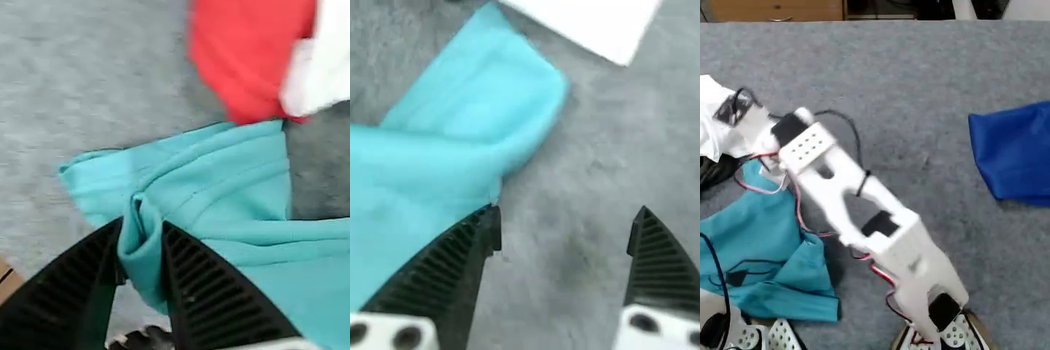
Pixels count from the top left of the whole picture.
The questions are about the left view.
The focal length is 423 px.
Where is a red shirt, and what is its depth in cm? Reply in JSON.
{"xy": [257, 26], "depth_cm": 17.3}
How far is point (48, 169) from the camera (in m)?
0.228
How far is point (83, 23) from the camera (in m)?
0.195
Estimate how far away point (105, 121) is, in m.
0.215
